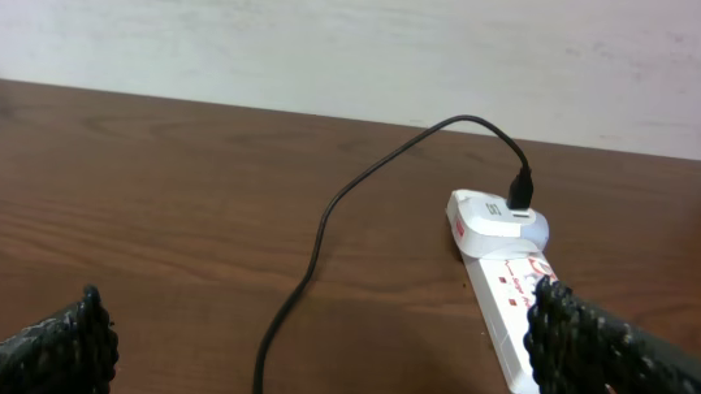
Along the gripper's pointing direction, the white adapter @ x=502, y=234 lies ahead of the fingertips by 208 millimetres.
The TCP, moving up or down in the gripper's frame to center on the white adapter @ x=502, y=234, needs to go 103 millimetres down.
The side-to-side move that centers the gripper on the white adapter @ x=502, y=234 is 146 millimetres right.
